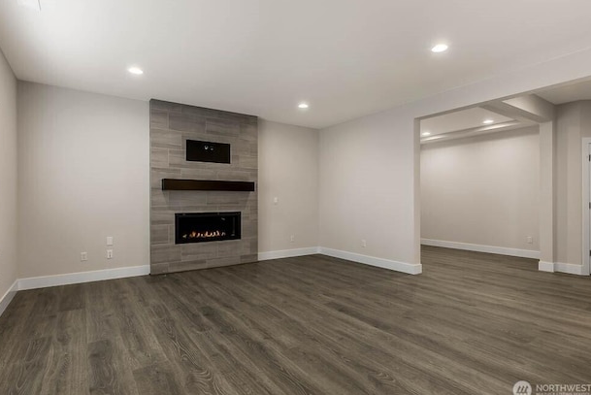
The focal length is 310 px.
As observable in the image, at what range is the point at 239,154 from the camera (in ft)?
19.1

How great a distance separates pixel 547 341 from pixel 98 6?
460cm

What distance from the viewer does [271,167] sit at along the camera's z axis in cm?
632

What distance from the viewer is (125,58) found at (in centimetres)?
348

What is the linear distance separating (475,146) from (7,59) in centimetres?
831

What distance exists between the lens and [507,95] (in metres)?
3.80

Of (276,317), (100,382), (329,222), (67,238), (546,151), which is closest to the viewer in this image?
(100,382)

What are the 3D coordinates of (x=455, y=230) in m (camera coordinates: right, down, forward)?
(3.93, 0.81, 7.62)

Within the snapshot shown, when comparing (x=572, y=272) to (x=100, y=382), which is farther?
(x=572, y=272)

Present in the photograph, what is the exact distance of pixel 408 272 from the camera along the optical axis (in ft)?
16.4

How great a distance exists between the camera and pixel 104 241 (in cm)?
469

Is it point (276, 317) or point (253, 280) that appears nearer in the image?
point (276, 317)

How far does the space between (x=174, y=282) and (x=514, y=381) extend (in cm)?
401

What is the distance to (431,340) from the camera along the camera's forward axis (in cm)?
261

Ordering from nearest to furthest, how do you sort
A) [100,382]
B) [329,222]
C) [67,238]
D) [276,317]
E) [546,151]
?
1. [100,382]
2. [276,317]
3. [67,238]
4. [546,151]
5. [329,222]

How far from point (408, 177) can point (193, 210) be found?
3.60m

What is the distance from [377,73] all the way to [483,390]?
3340 millimetres

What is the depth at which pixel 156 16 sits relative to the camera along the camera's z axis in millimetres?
2679

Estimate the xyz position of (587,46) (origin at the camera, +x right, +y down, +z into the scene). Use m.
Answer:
(2.93, -1.52, 3.12)

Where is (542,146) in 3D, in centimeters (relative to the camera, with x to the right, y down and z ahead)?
(423, -88, 531)

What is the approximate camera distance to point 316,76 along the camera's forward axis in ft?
13.0

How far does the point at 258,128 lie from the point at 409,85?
298 centimetres

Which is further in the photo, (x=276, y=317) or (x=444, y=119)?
(x=444, y=119)
